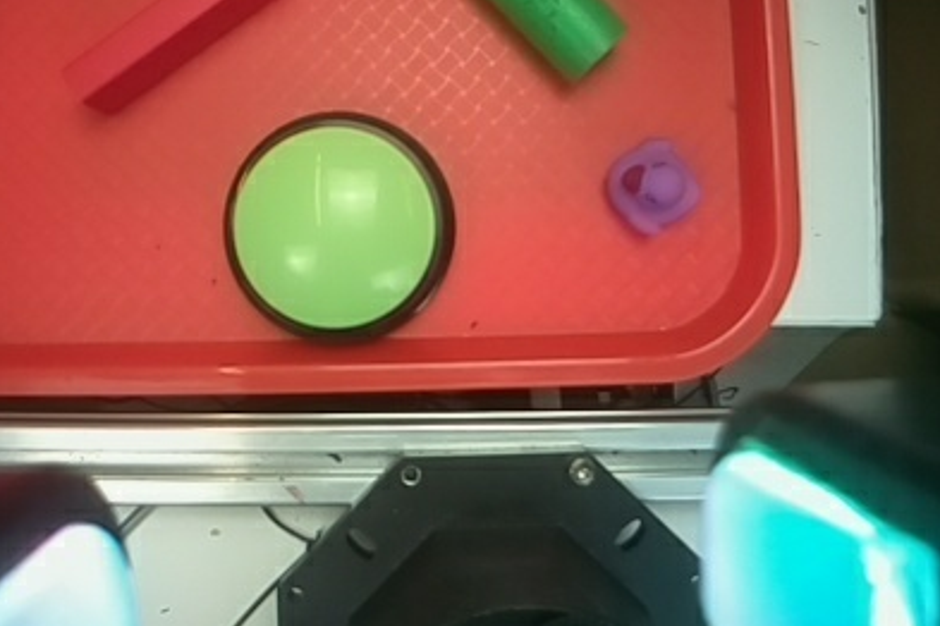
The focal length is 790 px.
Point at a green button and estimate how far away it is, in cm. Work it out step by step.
Position in the image: (340, 225)
Edge pixels: (226, 226), (453, 226)
Size in the image = 453 - 226 = 227 px
Physical size: about 7.9 cm
Depth = focal length * physical size / size in the image = 790 * 7.9 / 227 = 27.5 cm
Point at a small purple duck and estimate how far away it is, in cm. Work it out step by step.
Position in the image: (656, 187)
Edge pixels: (628, 153), (676, 224)
Size in the image = sqrt((676 - 628)^2 + (224 - 153)^2) = 86 px
Physical size: about 3.2 cm
Depth = focal length * physical size / size in the image = 790 * 3.2 / 86 = 29.4 cm
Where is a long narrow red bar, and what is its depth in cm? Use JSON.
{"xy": [182, 17], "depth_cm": 28.1}
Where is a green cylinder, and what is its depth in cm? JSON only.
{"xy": [544, 1], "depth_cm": 28.5}
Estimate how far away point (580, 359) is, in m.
0.292
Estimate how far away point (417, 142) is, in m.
0.298
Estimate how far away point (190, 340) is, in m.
0.298
